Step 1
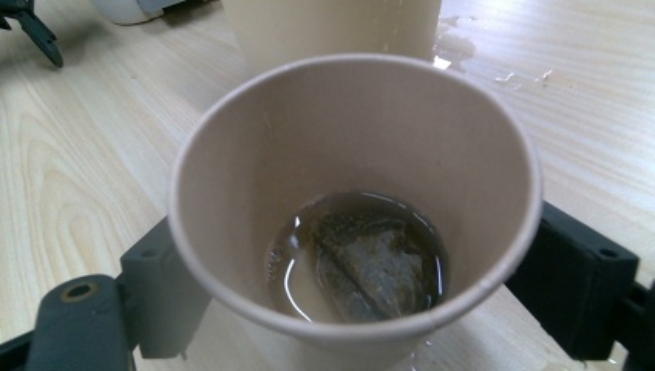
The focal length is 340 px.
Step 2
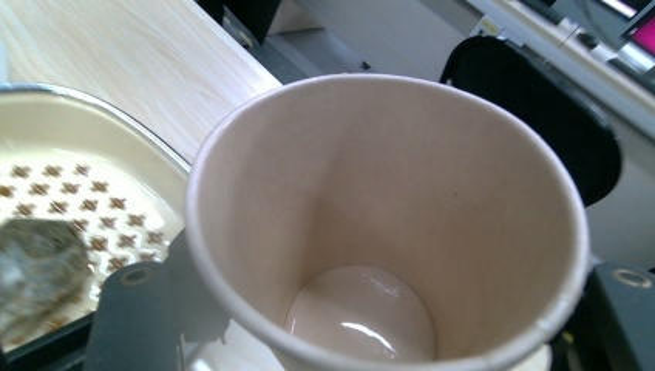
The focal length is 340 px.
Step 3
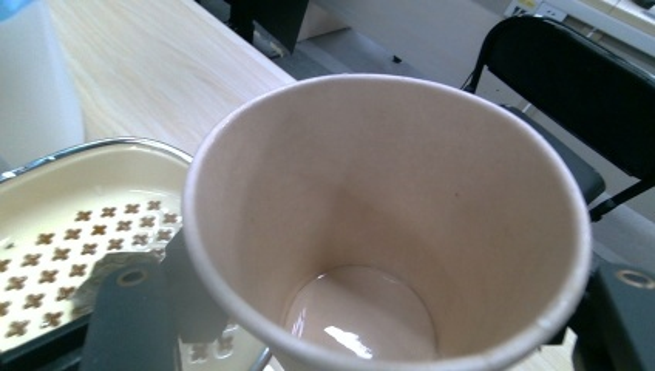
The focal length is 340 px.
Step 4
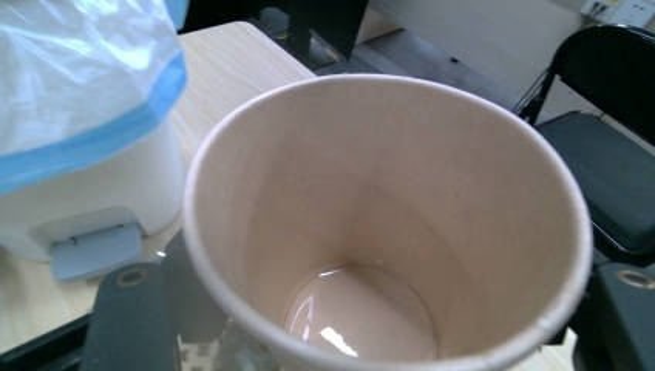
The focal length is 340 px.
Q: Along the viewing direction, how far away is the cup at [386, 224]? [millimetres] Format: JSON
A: {"estimate_mm": 151}
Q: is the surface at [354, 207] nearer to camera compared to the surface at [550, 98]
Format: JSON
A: {"estimate": true}
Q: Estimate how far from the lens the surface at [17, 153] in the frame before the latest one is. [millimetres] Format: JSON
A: {"estimate_mm": 244}
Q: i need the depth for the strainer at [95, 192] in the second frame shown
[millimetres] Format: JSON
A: {"estimate_mm": 157}
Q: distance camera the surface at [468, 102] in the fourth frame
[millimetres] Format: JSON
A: {"estimate_mm": 90}
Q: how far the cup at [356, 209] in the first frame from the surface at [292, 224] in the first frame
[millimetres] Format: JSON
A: {"estimate_mm": 21}
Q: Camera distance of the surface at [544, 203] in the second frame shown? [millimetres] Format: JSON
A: {"estimate_mm": 75}
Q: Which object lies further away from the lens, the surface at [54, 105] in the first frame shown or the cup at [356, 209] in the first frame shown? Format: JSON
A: {"estimate": "surface at [54, 105] in the first frame shown"}
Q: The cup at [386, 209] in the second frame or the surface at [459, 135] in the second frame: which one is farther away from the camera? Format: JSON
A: {"estimate": "cup at [386, 209] in the second frame"}
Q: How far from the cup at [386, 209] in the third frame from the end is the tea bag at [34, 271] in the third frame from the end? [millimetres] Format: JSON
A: {"estimate_mm": 127}
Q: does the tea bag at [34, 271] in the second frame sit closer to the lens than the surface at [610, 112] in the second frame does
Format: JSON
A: {"estimate": true}
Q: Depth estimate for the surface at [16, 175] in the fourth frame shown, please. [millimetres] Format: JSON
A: {"estimate_mm": 179}
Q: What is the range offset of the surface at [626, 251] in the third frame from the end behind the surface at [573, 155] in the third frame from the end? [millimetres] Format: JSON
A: {"estimate_mm": 631}
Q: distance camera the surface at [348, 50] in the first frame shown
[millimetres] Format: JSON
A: {"estimate_mm": 178}
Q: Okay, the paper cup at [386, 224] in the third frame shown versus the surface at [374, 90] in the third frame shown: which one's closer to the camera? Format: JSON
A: {"estimate": "surface at [374, 90] in the third frame shown"}
